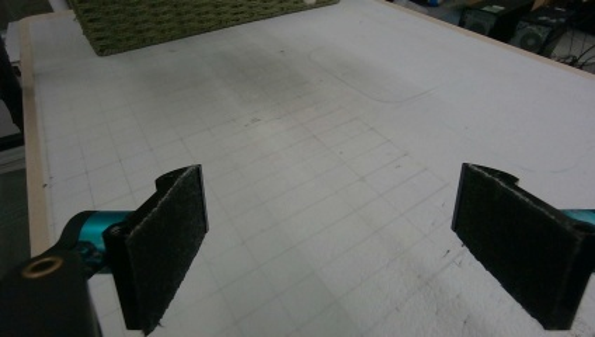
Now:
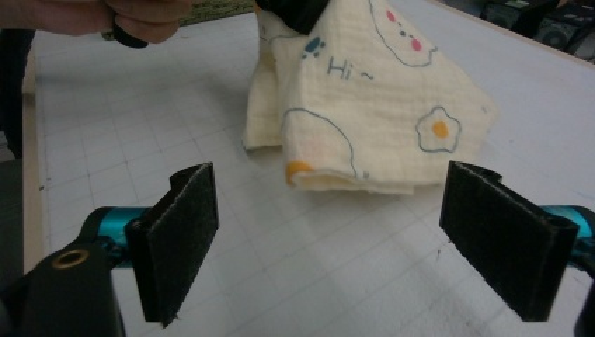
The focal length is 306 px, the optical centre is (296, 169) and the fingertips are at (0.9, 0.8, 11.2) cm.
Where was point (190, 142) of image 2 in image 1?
[178, 142]
